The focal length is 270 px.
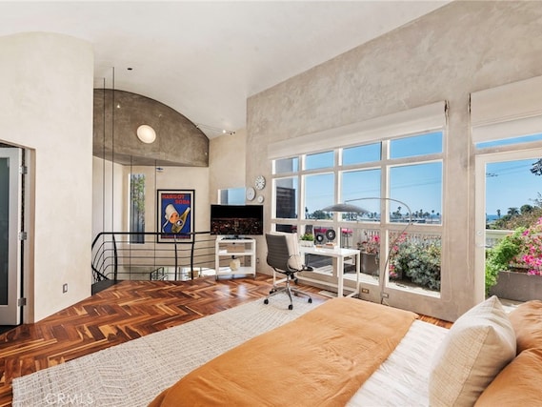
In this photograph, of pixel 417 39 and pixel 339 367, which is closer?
pixel 339 367

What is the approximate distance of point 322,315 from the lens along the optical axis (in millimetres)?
1798

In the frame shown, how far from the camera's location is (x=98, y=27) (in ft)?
11.9

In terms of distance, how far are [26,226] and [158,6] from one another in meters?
3.01

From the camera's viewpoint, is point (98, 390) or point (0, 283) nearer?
point (98, 390)

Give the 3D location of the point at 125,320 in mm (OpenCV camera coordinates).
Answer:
(-1686, 1356, 3170)

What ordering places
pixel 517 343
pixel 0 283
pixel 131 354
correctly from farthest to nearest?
pixel 0 283
pixel 131 354
pixel 517 343

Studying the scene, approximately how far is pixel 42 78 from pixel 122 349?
3159 mm

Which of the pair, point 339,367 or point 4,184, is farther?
point 4,184

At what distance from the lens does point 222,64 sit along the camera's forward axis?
472cm

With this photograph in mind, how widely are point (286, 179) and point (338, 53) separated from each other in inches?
89.9

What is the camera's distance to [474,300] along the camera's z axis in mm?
2969

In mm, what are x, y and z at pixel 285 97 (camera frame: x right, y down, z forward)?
(273, -1981, 5074)

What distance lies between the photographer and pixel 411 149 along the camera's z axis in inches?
143

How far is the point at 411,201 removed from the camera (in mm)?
3620

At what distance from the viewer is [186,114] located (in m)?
7.17

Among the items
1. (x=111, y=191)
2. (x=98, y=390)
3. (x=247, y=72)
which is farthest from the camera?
(x=111, y=191)

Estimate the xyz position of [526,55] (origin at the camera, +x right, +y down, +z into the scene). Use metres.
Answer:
(2.54, -1.47, 2.66)

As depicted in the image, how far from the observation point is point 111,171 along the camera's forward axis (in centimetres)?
695

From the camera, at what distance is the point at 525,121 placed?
105 inches

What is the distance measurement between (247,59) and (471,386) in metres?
4.82

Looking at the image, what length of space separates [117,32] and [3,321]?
3868 millimetres

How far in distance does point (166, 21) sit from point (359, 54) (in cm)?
273
